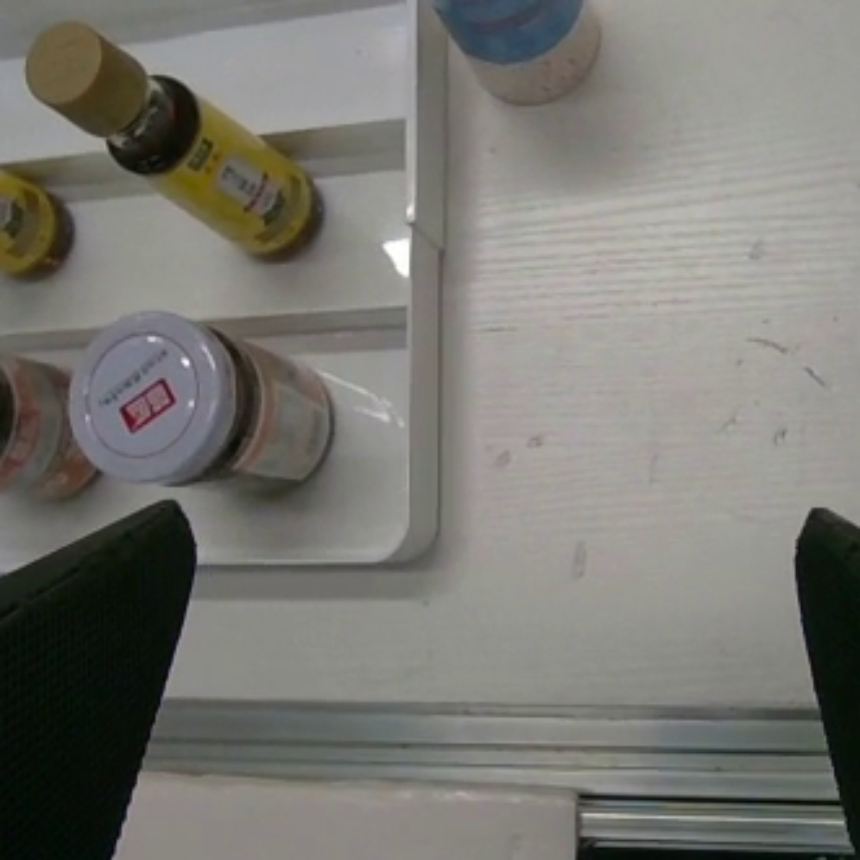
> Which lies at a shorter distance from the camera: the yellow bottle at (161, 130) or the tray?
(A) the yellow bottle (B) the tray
A
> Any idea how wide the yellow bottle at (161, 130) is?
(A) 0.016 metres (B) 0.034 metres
B
